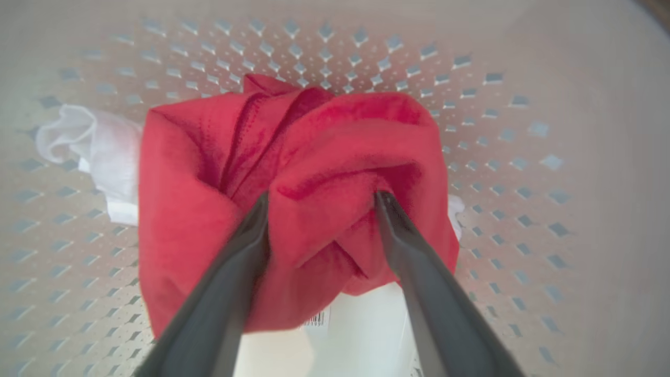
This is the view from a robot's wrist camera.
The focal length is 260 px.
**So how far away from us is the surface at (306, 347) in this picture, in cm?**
Close to 19.7cm.

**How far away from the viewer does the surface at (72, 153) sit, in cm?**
11.3cm or so.

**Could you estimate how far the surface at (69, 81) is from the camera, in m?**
Roughly 0.092m from the viewpoint.

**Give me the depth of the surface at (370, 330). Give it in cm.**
Roughly 18.0cm.

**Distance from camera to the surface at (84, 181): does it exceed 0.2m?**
no

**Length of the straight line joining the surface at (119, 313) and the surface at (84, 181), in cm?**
Roughly 9.2cm in a straight line.

